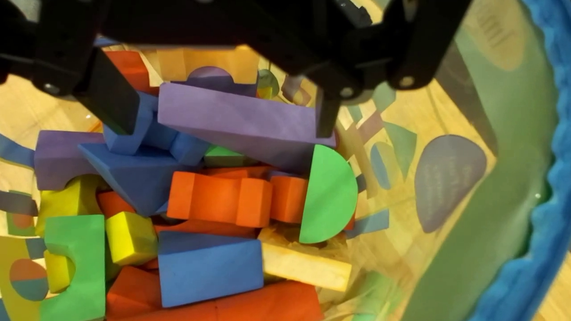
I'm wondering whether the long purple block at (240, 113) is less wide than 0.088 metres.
yep

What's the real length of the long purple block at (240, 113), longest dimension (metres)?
0.151 metres

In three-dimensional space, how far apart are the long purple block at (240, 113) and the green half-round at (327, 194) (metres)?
0.097 metres

